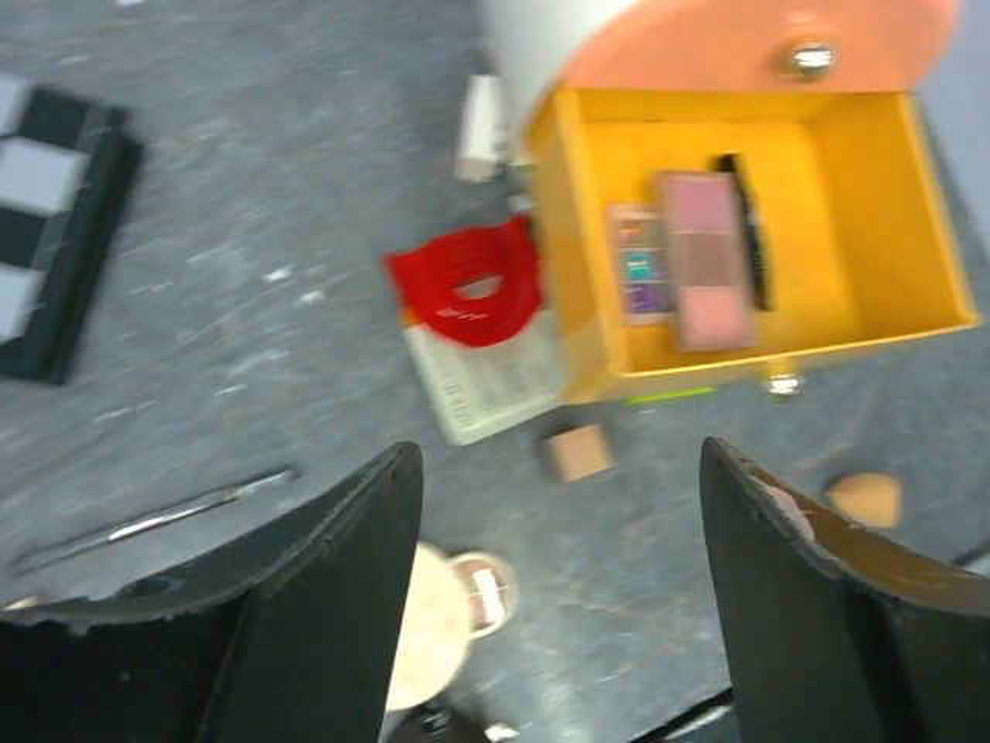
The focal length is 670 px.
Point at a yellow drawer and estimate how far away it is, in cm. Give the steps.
Location: (863, 271)
Opposite edges: (542, 250), (938, 187)
Size in the image = √((938 − 542)² + (250 − 187)²) = 401 px
Real size ≈ 22.7 cm
Distance from the camera = focal length × real size ÷ size in the image = 670 × 22.7 ÷ 401 = 37.9 cm
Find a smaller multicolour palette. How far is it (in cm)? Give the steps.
Location: (636, 236)
Opposite edges: (633, 205), (648, 322)
Size in the image = √((648 − 633)² + (322 − 205)²) = 118 px
Real size ≈ 6.8 cm
Distance from the camera = focal length × real size ÷ size in the image = 670 × 6.8 ÷ 118 = 38.6 cm
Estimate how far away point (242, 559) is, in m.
0.084
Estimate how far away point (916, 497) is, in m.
0.532
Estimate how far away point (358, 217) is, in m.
0.440
